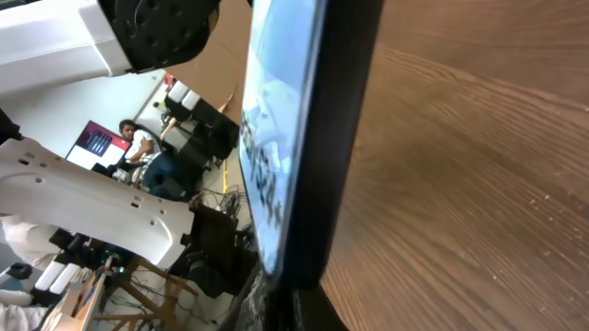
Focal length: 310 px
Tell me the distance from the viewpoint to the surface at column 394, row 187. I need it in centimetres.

It's roughly 38.8 centimetres from the lens.

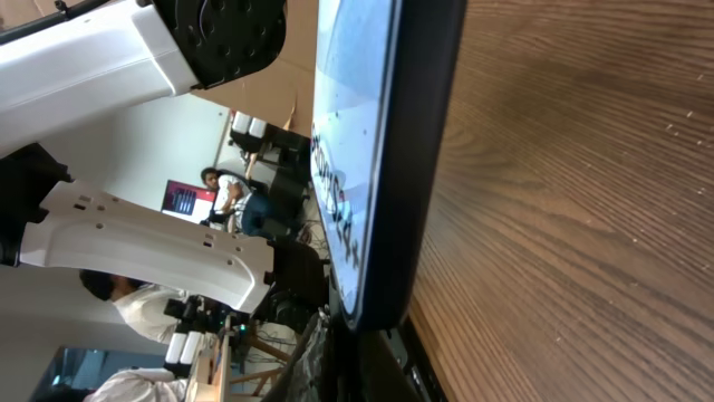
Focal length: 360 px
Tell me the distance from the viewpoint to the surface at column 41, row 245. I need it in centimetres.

It's roughly 27.4 centimetres from the lens.

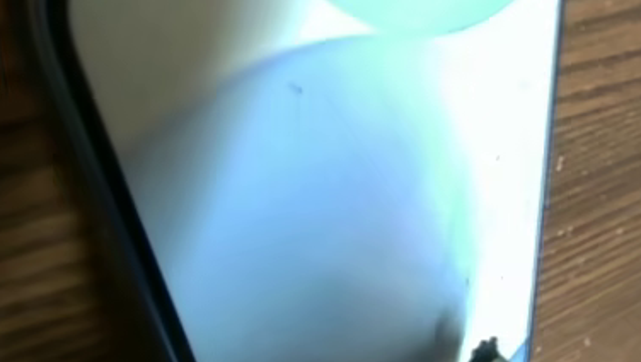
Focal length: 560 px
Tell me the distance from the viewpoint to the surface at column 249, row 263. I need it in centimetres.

It's roughly 7.9 centimetres from the lens.

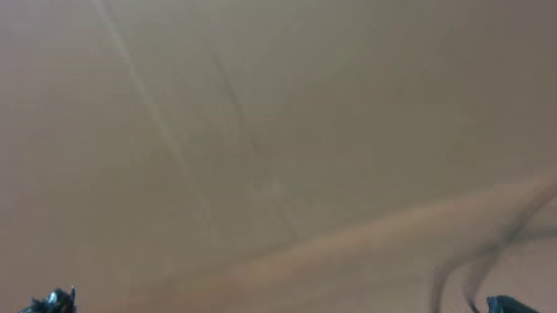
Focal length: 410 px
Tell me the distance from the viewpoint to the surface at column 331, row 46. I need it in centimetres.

It's roughly 61.9 centimetres from the lens.

